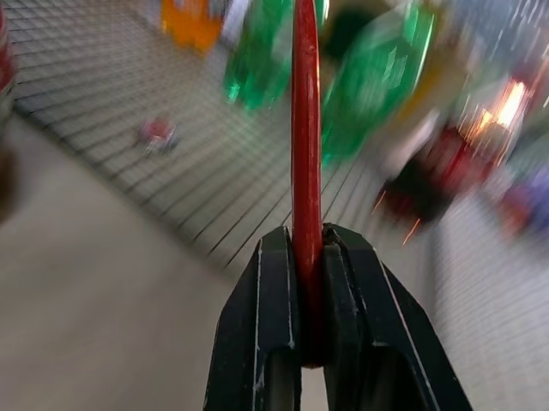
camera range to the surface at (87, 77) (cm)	25.6
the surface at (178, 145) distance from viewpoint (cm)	25.7
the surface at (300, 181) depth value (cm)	8.0
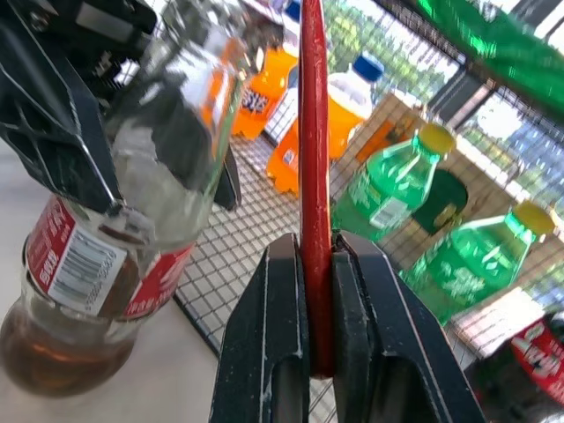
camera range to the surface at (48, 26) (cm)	10.6
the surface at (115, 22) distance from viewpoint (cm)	12.5
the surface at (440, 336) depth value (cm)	6.1
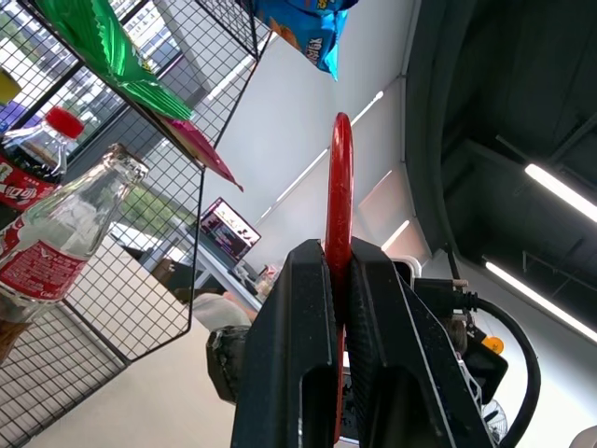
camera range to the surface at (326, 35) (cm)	34.3
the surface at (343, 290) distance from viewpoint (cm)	8.2
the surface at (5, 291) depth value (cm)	21.8
